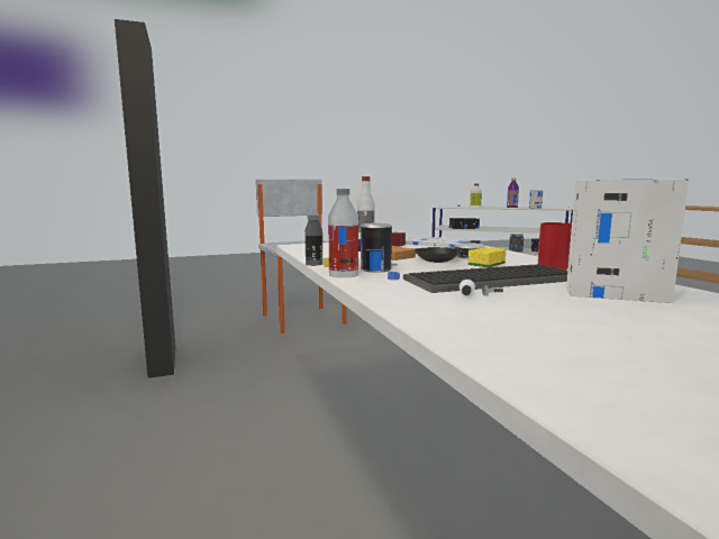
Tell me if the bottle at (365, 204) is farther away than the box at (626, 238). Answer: yep
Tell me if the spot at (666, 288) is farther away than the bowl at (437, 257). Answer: nope
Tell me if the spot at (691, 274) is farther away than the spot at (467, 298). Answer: yep
